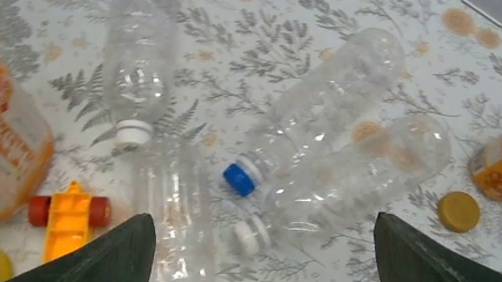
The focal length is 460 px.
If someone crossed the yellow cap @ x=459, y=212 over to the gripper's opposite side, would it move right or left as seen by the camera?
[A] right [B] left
[B]
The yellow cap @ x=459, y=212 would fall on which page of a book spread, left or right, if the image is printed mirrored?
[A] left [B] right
[A]
